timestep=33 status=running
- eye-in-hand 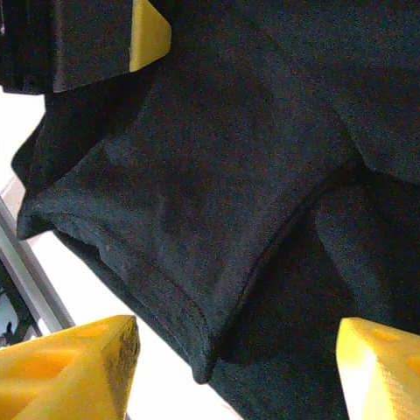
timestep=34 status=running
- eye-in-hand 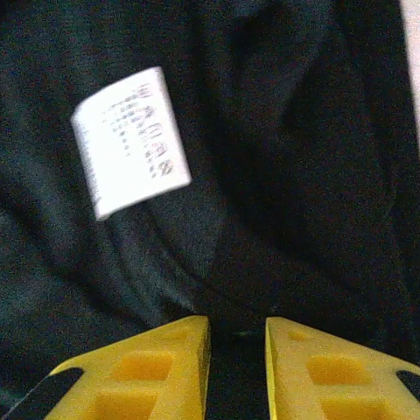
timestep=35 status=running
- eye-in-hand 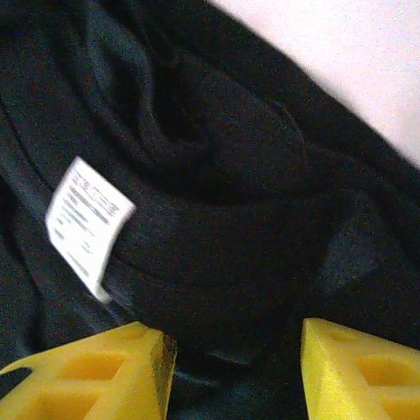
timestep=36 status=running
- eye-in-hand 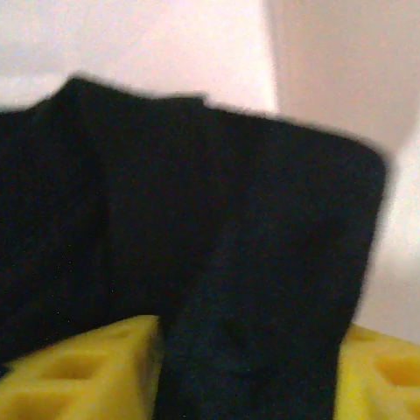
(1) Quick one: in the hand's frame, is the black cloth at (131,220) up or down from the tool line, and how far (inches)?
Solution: Up: 1.1 inches
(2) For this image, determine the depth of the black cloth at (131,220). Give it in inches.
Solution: 3.7 inches
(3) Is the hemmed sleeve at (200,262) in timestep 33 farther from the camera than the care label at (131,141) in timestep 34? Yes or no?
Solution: Yes
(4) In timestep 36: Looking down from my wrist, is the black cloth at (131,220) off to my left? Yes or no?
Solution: Yes
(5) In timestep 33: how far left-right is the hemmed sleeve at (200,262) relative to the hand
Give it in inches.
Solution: Left: 0.7 inches
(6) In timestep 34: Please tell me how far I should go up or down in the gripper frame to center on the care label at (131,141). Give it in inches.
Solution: Up: 2.0 inches
